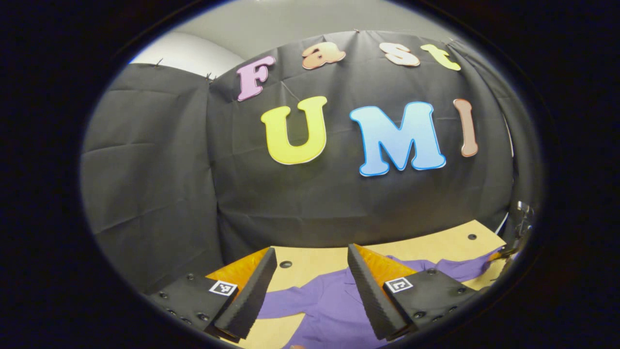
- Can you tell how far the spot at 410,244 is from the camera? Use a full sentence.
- From the viewpoint of this photo, the spot at 410,244 is 53.4 cm away.
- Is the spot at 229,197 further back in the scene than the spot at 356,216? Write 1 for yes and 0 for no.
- 1
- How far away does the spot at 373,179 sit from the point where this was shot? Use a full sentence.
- The depth of the spot at 373,179 is 62.1 cm.
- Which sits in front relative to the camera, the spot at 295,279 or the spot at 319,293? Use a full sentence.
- Looking at the spot at 295,279 and the spot at 319,293, what sits nearer the lens is the spot at 319,293.
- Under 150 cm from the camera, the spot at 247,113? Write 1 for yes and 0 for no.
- 1
